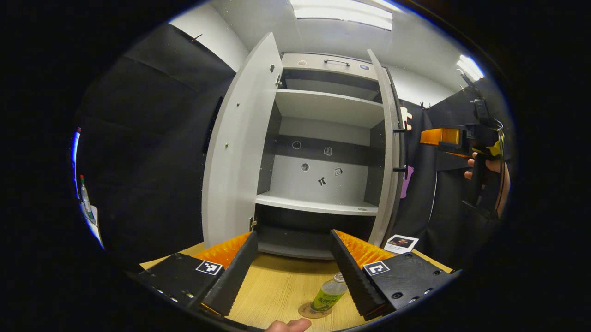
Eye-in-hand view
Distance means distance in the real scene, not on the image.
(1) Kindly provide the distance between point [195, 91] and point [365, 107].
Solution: Best guess: 98.4 cm.
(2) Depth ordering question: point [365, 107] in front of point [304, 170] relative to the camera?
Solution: Yes.
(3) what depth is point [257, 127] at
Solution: Approximately 35.9 cm.
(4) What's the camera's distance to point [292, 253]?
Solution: 43.8 cm or so.
